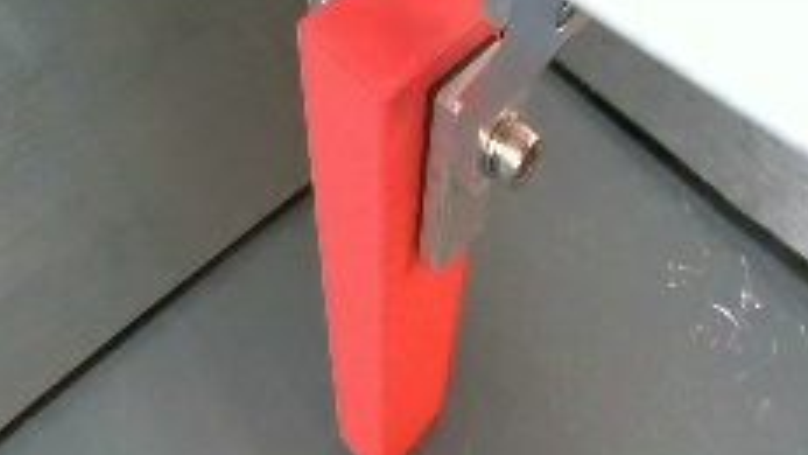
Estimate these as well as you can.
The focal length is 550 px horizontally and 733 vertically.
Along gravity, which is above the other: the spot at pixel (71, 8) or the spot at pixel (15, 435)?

The spot at pixel (71, 8) is higher.

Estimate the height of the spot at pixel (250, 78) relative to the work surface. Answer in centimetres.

Its height is 4.5 centimetres.

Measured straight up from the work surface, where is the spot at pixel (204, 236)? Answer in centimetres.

It's 1.6 centimetres up.

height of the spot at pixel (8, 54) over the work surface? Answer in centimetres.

It's 8.2 centimetres up.

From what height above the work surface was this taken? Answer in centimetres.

The camera is at 21.9 centimetres.

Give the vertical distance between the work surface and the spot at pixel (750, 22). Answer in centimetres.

It's 18.3 centimetres up.

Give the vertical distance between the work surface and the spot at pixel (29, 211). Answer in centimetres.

Its height is 4.9 centimetres.

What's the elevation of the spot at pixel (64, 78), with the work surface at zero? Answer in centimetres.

It's 7.1 centimetres up.

